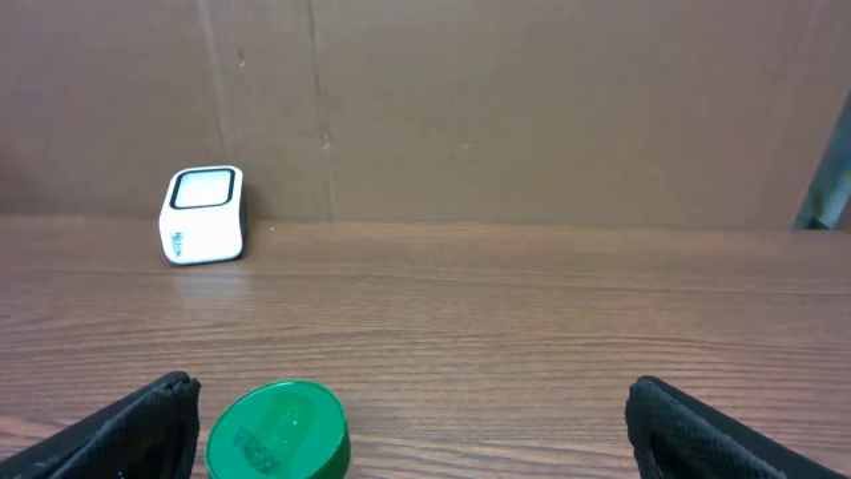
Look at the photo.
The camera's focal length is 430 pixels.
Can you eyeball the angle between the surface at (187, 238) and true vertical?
6 deg.
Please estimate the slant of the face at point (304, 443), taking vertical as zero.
89 deg.
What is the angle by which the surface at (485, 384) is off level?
0 deg.
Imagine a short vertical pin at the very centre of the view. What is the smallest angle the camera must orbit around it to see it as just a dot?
64 deg.
